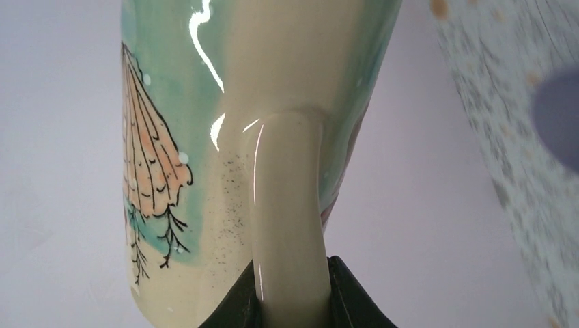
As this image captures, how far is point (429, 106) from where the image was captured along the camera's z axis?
460 mm

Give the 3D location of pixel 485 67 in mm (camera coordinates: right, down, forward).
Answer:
(249, -121, 373)

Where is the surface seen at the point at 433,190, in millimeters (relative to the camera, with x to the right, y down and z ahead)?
(235, 44, 482)

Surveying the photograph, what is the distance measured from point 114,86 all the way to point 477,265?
2.155 feet

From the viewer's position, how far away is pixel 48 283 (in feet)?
1.590

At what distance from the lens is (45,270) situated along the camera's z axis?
48.1cm

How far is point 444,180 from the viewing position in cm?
48.0

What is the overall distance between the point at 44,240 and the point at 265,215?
575 mm

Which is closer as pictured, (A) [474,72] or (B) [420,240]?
(A) [474,72]

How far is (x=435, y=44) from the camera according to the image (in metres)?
0.445

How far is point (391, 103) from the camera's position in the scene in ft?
1.498

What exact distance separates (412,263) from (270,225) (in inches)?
19.98

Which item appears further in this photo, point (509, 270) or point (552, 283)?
point (509, 270)

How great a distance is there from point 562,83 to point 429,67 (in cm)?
18.7

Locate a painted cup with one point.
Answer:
(204,137)

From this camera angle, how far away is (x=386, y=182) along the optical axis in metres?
0.476

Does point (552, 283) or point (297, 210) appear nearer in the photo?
point (297, 210)

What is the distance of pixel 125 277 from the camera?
0.487 meters
